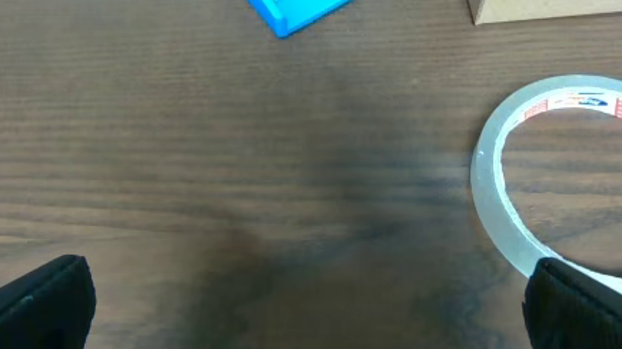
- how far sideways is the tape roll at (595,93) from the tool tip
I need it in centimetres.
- My estimate is 12.3 cm to the right.
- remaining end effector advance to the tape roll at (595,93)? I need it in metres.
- Roughly 0.108 m ahead of the tips.
